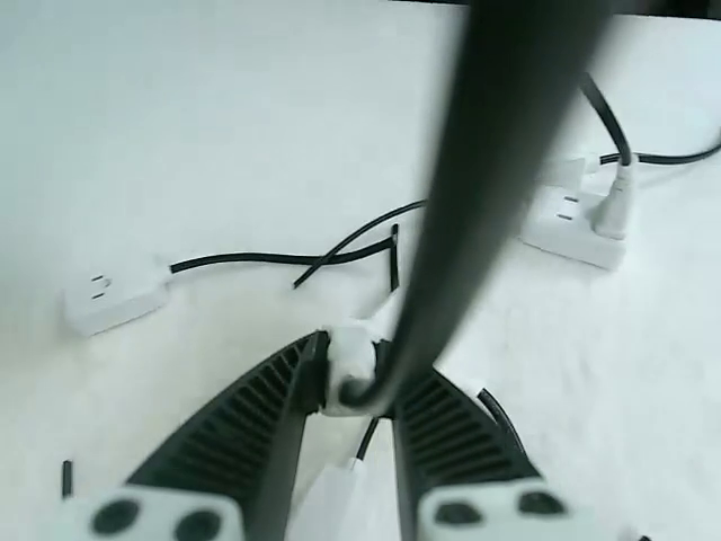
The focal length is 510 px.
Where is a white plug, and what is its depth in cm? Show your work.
Location: (108, 298)
Edges: (108, 269), (128, 320)
Apparent size = √((128 - 108)² + (320 - 269)²) = 55 px
Physical size ≈ 3.0 cm
Distance from the camera = focal length × physical size / apparent size = 510 × 3.0 / 55 = 27.8 cm
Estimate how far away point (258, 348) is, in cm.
24.4
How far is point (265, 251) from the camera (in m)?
0.27
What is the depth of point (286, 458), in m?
0.10
